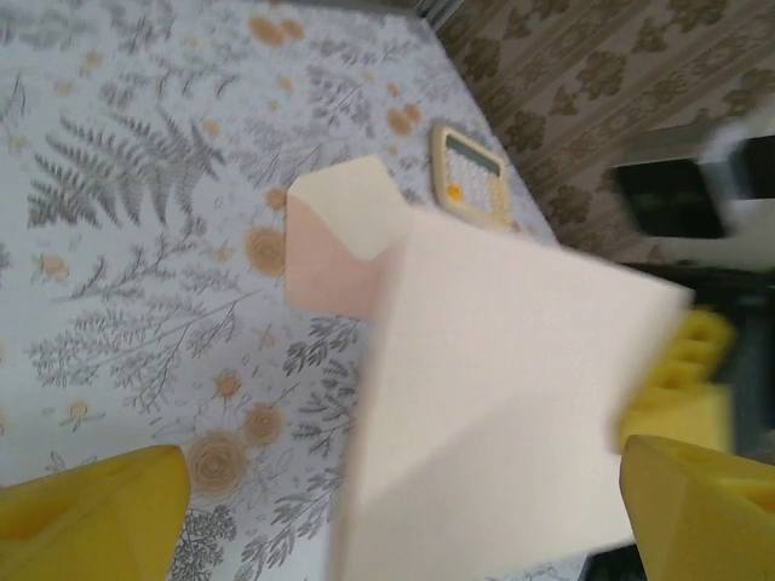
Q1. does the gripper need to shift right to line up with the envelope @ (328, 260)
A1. no

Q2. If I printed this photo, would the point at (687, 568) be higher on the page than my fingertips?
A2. No.

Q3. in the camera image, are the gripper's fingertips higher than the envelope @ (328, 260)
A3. No.

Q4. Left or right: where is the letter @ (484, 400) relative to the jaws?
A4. Pretty sure it's right.

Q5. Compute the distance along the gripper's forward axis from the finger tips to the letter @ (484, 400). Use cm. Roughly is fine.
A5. The letter @ (484, 400) is 3 centimetres ahead.

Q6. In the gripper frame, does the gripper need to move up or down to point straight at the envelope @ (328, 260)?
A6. The gripper should go down.

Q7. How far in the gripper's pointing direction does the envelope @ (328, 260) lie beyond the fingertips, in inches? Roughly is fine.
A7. Approx. 13 inches.

